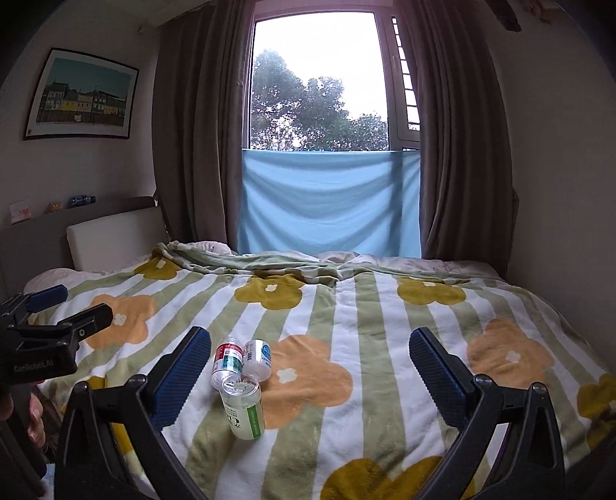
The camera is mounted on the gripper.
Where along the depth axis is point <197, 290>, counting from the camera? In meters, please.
0.805 meters
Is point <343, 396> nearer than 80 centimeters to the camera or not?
yes
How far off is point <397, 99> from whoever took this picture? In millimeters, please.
1086 millimeters
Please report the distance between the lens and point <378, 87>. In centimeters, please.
110.4 centimeters
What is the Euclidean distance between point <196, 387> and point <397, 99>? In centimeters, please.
159.6 centimeters
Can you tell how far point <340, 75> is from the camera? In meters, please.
1.106 meters
